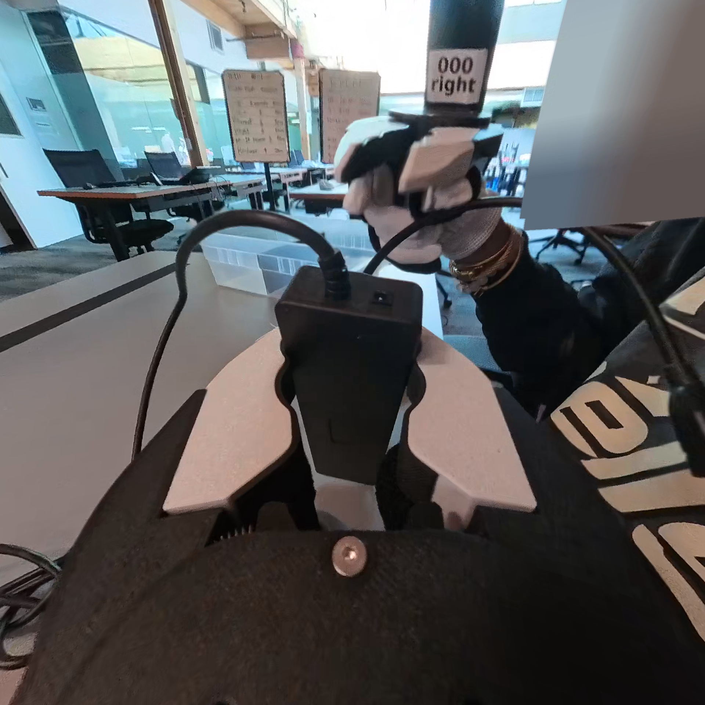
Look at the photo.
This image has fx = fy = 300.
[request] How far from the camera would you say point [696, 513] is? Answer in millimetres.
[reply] 149 mm
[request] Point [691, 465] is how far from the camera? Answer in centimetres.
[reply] 14.8 cm
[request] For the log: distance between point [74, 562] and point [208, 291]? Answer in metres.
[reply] 0.569 m
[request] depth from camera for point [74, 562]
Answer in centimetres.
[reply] 5.2 cm
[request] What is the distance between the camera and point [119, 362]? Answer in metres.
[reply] 0.359 m
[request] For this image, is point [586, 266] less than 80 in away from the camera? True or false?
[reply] false
